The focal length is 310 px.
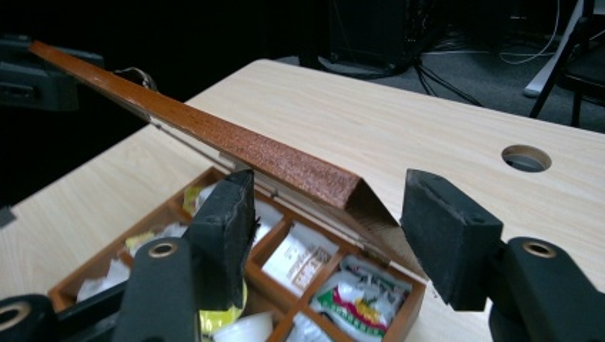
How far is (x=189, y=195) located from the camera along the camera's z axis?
34.4 cm

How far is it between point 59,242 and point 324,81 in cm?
47.4

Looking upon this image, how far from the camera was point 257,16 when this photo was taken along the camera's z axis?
5.028 feet

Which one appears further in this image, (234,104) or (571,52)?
(571,52)

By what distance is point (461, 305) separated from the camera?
7.0 centimetres

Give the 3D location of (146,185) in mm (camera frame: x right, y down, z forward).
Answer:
(-221, 22, 439)

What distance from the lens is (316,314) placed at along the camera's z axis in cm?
22.3

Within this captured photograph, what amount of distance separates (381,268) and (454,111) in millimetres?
315

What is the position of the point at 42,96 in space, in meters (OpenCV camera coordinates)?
(-0.162, -0.047, 0.192)

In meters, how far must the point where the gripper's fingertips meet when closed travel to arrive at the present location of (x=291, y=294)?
0.156

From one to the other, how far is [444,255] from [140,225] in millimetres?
316

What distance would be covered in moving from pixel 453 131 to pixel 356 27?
144.6cm

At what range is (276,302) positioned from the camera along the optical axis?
25.3 centimetres

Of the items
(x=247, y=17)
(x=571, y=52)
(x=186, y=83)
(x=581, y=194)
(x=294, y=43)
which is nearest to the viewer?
(x=581, y=194)

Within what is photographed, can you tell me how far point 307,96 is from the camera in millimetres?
552

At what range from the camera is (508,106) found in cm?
144.1

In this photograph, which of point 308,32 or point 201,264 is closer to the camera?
point 201,264

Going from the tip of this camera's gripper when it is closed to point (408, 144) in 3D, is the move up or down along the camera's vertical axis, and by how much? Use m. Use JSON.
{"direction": "up", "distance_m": 0.042}

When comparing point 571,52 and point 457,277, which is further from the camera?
point 571,52

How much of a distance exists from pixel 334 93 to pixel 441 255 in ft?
1.633

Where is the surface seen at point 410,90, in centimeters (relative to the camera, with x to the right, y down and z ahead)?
(57.7, -42.8, 164.9)

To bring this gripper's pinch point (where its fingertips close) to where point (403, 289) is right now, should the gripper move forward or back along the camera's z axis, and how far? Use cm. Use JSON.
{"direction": "forward", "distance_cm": 11.8}

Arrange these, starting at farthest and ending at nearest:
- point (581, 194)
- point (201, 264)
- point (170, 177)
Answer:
point (170, 177) → point (581, 194) → point (201, 264)

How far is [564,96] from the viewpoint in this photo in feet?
4.692

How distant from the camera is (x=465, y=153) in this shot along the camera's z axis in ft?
1.282

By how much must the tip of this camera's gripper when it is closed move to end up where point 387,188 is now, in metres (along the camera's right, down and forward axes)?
(0.092, 0.015, 0.255)

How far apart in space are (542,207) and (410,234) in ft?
1.032
